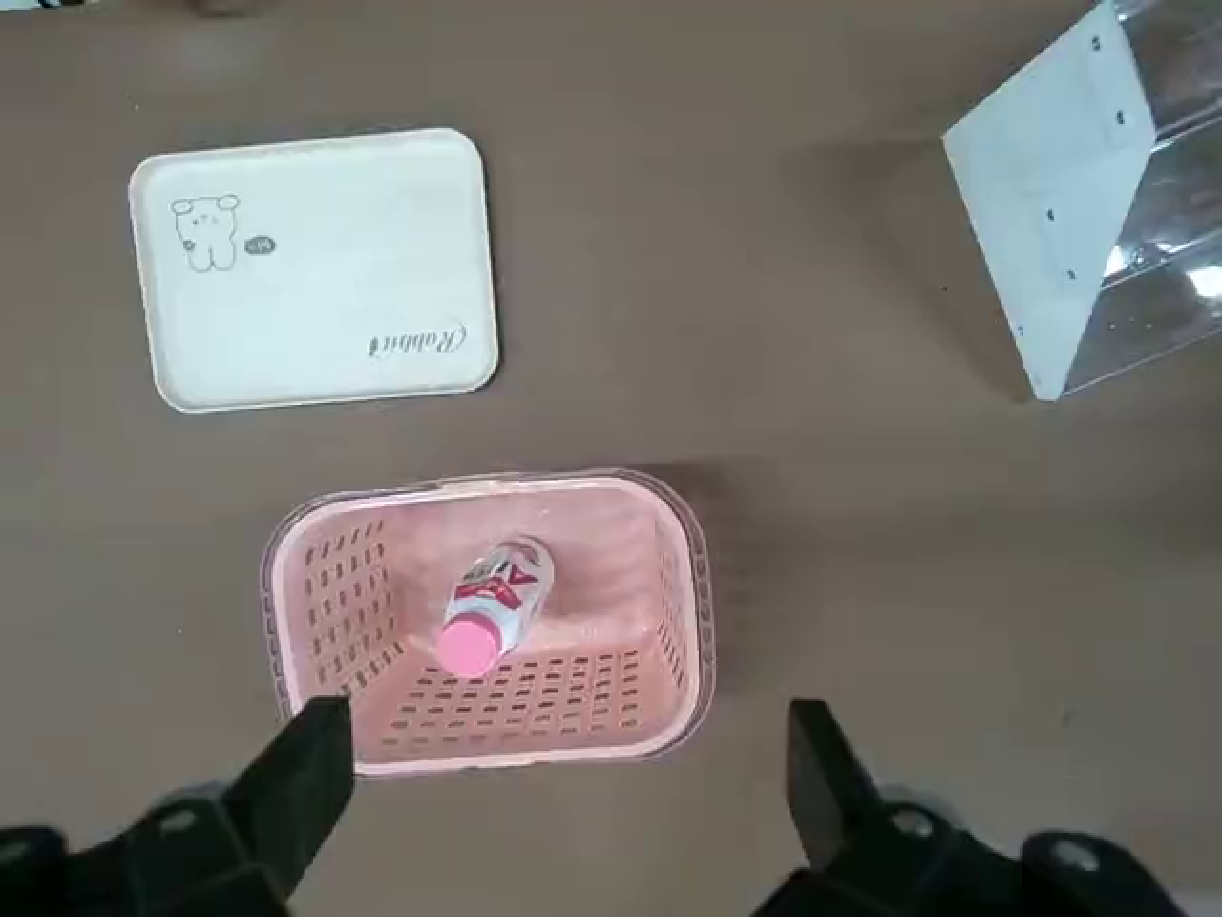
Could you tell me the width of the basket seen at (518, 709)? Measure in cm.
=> 20.2 cm
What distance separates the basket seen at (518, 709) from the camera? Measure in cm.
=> 57.3 cm
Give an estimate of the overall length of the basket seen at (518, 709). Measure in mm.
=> 299 mm
